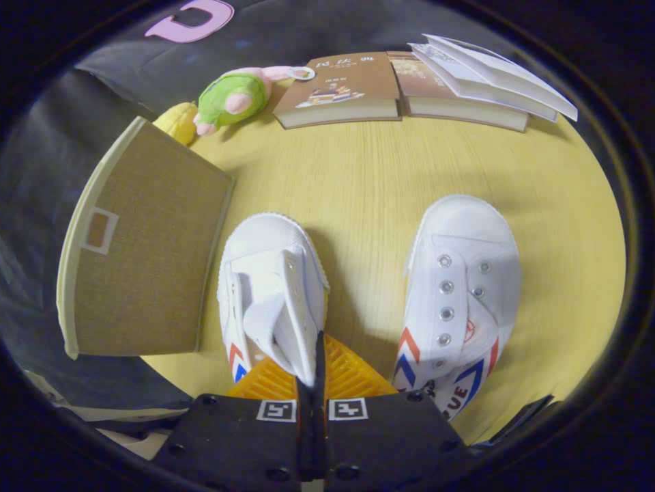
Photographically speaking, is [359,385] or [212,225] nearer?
[359,385]

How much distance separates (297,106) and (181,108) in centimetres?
38.8

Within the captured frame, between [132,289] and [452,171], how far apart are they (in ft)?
1.113

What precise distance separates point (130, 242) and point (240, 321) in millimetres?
144

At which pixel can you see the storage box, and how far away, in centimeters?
(143,253), 16.1 centimeters

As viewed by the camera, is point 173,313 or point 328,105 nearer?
point 173,313

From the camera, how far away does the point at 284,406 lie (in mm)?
60

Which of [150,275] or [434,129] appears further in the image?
[434,129]

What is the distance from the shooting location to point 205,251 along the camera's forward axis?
245mm

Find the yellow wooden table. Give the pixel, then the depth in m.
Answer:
(389, 178), 0.214 m

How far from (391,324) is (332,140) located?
243 mm

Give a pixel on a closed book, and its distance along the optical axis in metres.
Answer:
(341, 89), 0.232 metres

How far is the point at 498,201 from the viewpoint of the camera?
6.63 inches

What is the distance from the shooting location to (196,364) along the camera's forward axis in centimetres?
21.8

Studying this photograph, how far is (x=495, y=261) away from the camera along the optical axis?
12.0 centimetres

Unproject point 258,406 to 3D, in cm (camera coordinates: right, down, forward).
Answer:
(-2.4, 6.7, 5.8)

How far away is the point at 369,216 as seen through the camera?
0.211 metres

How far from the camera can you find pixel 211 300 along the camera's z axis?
23.6 centimetres

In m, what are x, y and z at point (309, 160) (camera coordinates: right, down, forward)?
(-0.020, -0.120, 0.254)

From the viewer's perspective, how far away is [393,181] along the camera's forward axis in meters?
0.211
